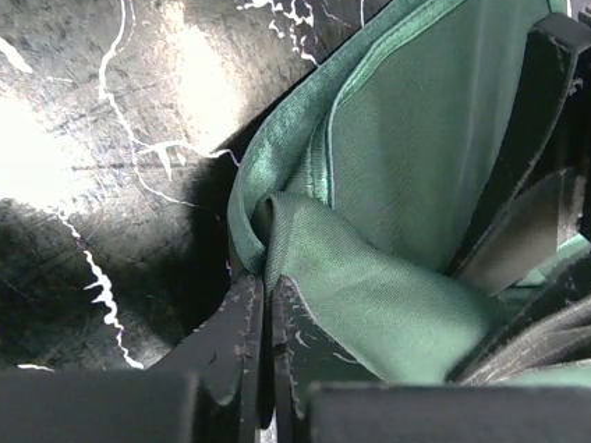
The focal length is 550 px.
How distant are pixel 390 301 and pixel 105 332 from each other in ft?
0.29

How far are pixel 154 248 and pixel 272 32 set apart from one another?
0.224 feet

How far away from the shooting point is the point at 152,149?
0.13 m

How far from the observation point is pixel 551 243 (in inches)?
7.86

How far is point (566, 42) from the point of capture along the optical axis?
156 millimetres

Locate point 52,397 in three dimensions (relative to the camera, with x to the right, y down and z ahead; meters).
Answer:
(-0.015, 0.011, 0.033)

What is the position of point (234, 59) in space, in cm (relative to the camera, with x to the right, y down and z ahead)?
(-1.6, -4.4, 14.5)

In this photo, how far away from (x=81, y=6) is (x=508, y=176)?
0.457 feet

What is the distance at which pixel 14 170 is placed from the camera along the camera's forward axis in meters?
0.11

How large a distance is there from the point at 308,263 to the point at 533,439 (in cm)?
12.7

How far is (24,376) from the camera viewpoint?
3.4cm

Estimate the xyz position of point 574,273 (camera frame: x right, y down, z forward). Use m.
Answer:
(0.084, 0.016, 0.165)

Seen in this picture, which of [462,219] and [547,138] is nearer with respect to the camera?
[547,138]

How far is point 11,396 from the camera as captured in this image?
0.03 metres

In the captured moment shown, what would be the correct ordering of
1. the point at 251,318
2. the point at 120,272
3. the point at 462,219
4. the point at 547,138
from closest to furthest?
the point at 251,318
the point at 120,272
the point at 547,138
the point at 462,219

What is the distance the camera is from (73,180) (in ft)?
0.40

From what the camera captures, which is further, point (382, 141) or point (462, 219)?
point (462, 219)

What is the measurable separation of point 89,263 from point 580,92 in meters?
0.15

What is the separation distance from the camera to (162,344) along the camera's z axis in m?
0.15

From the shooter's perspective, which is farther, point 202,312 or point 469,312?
point 469,312

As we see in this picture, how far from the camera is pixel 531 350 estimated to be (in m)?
0.18

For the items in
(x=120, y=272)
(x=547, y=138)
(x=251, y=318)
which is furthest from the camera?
(x=547, y=138)

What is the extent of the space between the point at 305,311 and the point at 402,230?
0.10m
